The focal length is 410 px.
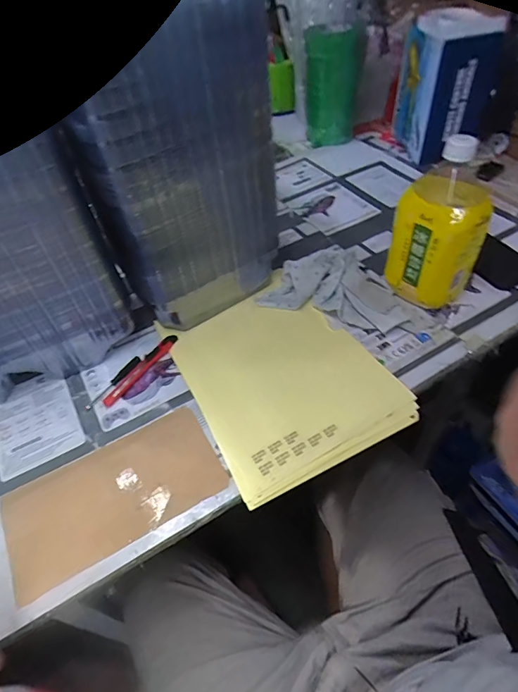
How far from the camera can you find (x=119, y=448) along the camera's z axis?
1.467 feet

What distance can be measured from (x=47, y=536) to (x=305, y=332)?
1.193 ft

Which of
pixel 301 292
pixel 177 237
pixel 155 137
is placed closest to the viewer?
pixel 155 137

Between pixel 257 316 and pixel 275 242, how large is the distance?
0.351 ft

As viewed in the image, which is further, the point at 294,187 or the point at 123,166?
the point at 294,187

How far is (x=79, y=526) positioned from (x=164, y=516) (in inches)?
3.23

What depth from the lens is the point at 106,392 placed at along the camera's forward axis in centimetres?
49.9

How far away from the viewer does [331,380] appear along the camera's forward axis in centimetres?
48.7

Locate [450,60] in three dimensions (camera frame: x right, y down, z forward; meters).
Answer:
(0.319, -0.473, 0.685)

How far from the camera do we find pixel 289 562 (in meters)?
0.954

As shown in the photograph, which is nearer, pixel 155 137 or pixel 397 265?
pixel 155 137

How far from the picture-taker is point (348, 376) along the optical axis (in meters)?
0.491

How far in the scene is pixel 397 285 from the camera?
56.6cm

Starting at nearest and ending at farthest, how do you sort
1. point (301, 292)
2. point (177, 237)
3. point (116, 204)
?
point (116, 204)
point (177, 237)
point (301, 292)

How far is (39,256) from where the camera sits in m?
0.396

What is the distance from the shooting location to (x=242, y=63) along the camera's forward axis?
0.374m

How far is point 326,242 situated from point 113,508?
497 mm

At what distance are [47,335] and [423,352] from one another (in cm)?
44.3

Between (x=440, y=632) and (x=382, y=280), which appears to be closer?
(x=440, y=632)

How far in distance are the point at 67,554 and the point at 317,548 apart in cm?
66.3

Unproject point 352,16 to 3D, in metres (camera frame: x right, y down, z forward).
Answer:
(0.191, -0.670, 0.839)

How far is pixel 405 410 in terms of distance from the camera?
45.7cm

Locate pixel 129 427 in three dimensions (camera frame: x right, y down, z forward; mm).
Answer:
(-147, 92, 467)
